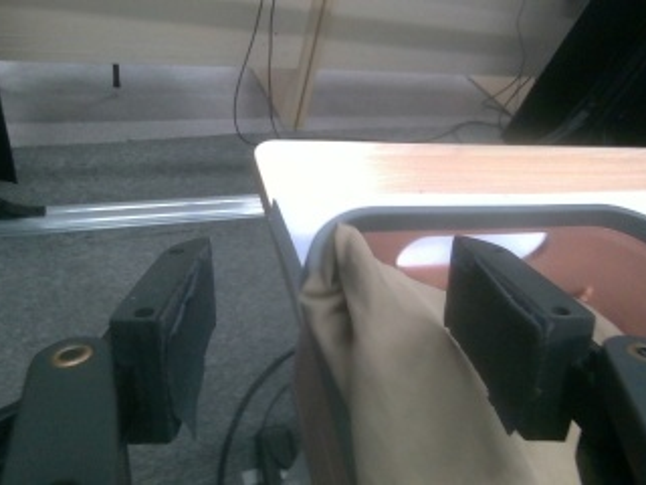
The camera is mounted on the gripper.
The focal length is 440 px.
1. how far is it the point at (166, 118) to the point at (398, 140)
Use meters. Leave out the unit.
0.85
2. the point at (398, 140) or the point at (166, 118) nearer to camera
point at (166, 118)
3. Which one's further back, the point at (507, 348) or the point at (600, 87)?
point at (600, 87)
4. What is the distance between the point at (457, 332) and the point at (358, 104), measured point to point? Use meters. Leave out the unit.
1.79
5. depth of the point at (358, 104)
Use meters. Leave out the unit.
1.79
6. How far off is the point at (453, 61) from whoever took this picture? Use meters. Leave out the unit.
1.61
